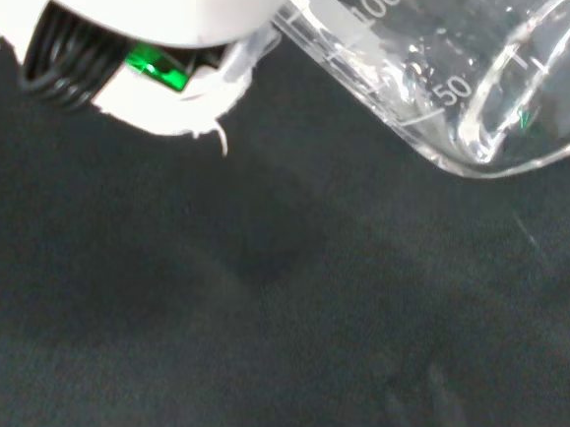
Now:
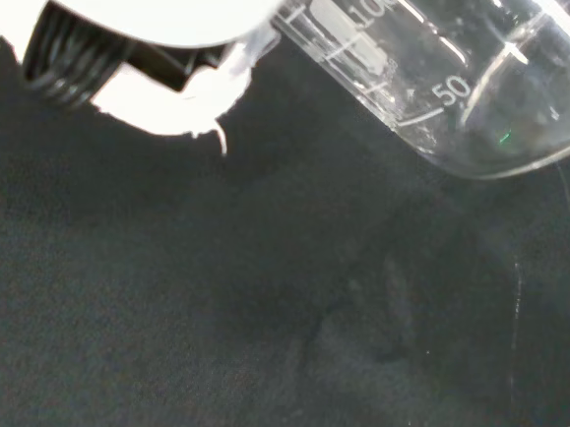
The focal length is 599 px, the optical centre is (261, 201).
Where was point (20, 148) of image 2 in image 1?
[30, 268]
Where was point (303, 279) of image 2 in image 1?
[334, 399]
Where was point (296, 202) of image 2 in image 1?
[318, 308]
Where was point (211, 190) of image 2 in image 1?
[222, 300]
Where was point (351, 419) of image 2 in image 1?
out of view
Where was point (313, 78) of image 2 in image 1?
[325, 175]
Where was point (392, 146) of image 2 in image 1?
[421, 239]
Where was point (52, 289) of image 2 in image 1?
[56, 418]
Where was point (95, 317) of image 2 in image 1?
out of view
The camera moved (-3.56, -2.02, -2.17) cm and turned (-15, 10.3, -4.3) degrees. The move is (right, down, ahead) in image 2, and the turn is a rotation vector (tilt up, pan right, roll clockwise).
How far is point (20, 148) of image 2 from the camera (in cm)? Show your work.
Same point in image 1: (30, 268)
Lens distortion: small
With the camera's turn undone = (30, 268) rotated by (15, -10.3, 4.3) degrees = (-107, 85)
Shift in x = -107 - 20 = -127 px
Pixels from centre = -107 - 261 = -368 px
Depth = (focal length * move right - pixels from centre * move ahead) / shift = (599 * (-3.56) - (-368) * (-2.17)) / (-127) = (-2132.44 - 798.56) / (-127) = -2931 / (-127) = 23.1 cm
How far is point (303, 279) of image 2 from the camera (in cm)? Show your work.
Same point in image 1: (334, 399)
Lens distortion: small
With the camera's turn undone = (334, 399) rotated by (15, -10.3, 4.3) degrees = (216, 235)
Shift in x = 216 - 303 = -87 px
Pixels from centre = 216 - 261 = -45 px
Depth = (focal length * move right - pixels from centre * move ahead) / shift = (599 * (-3.56) - (-45) * (-2.17)) / (-87) = (-2132.44 - 97.65) / (-87) = -2230.09 / (-87) = 25.6 cm
